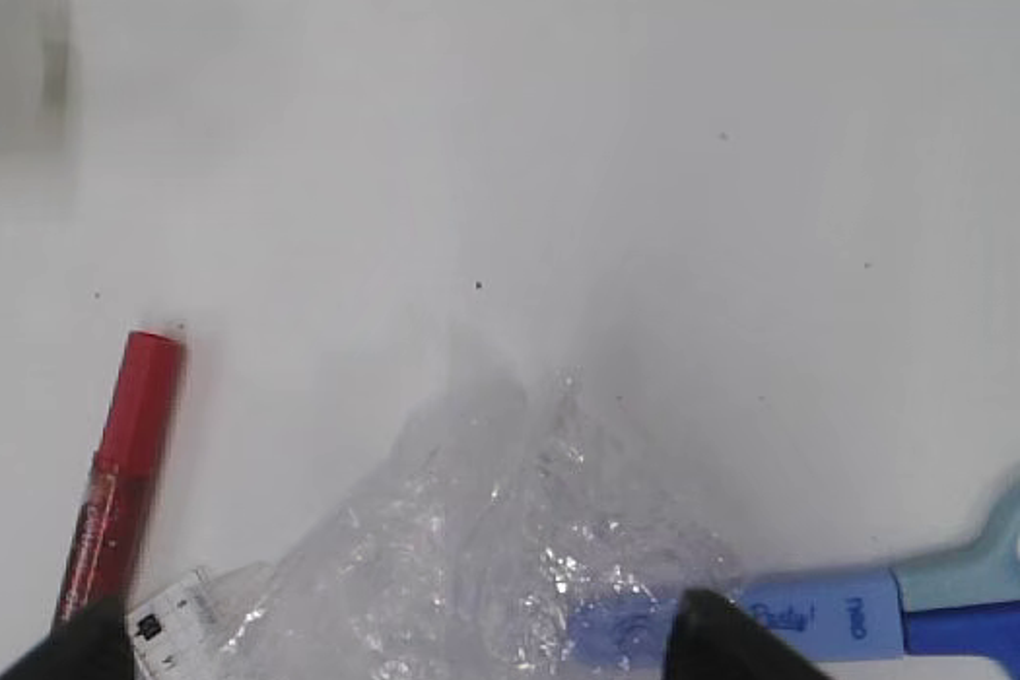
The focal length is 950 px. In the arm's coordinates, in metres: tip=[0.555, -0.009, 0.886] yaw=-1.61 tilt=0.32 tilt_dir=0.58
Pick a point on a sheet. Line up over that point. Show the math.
Sheet: pixel (494, 632)
Spot straight below the gripper: (467, 464)
Error right in the image ~ 0.007 m
Error up in the image ~ -0.039 m
Image right, in the arm's axes = (cos(yaw), sin(yaw)) = (cos(-1.61), sin(-1.61)) = (-0.039, -0.999)
Image up, in the arm's axes = (-sin(yaw), cos(yaw)) = (0.999, -0.039)
Move = error right * image right + error up * image up = 0.007 * (-0.039, -0.999) + (-0.039) * (0.999, -0.039) = (-0.039, -0.005) m
Goal = tip + move = (0.555, -0.009) + (-0.039, -0.005) = (0.516, -0.014) m
Length of the move = sqrt((-0.039)**2 + (-0.005)**2) = 0.039 m
Lined up to begin with (within 0.02 m)? 0.039 >= 0.02, so no
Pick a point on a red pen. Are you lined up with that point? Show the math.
Red pen: pixel (117, 488)
Spot straight below the gripper: (467, 464)
Error right in the image ~ -0.080 m
Error up in the image ~ -0.006 m
Image right, in the arm's axes = (cos(yaw), sin(yaw)) = (cos(-1.61), sin(-1.61)) = (-0.039, -0.999)
Image up, in the arm's axes = (-sin(yaw), cos(yaw)) = (0.999, -0.039)
Move = error right * image right + error up * image up = -0.080 * (-0.039, -0.999) + (-0.006) * (0.999, -0.039) = (-0.003, 0.080) m
Goal = tip + move = (0.555, -0.009) + (-0.003, 0.080) = (0.552, 0.071) m
Length of the move = sqrt((-0.003)**2 + 0.080**2) = 0.080 m
Lined up (within 0.02 m)? 0.080 >= 0.02, so no
